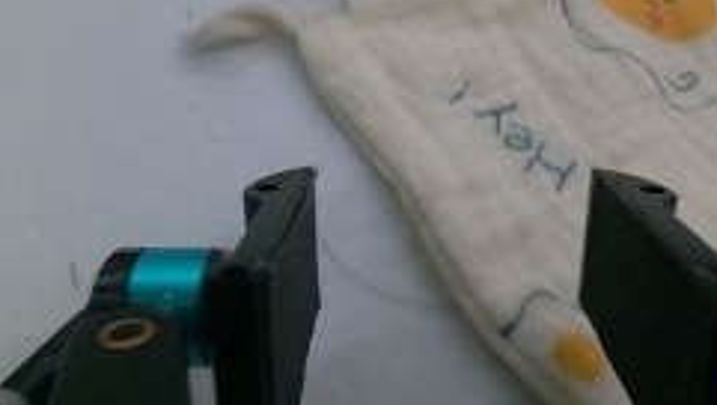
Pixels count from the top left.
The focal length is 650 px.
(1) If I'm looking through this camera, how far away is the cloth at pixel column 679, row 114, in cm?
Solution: It's about 15.0 cm away.
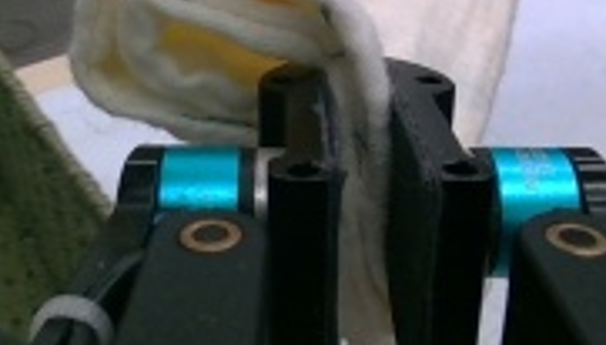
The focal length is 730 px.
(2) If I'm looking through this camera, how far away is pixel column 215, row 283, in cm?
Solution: It's about 6.4 cm away.
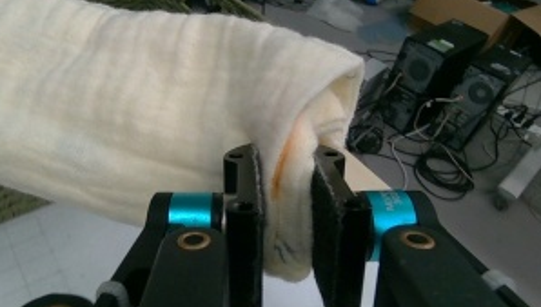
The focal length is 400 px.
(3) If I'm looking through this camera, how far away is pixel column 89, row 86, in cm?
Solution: It's about 13.7 cm away.
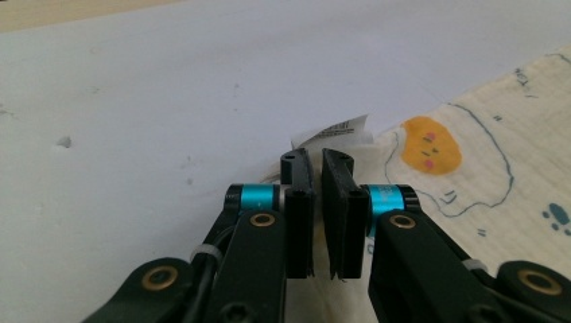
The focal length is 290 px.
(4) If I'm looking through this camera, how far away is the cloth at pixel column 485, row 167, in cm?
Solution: It's about 15.0 cm away.
